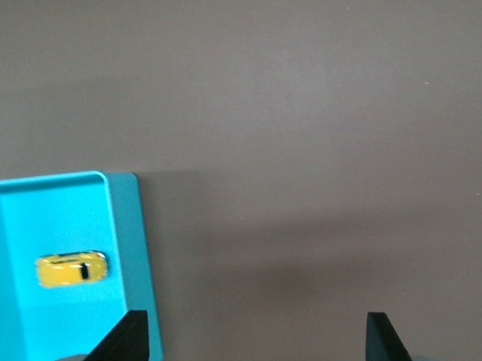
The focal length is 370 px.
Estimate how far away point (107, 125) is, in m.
0.546
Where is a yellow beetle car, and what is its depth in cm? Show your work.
Position in the image: (74, 267)
Edge pixels: (37, 272), (107, 264)
Apparent size = sqrt((107 - 37)^2 + (272 - 264)^2) = 70 px
Physical size ≈ 9.9 cm
Distance = focal length * physical size / apparent size = 370 * 9.9 / 70 = 52.3 cm
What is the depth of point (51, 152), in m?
0.556
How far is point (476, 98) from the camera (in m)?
0.514
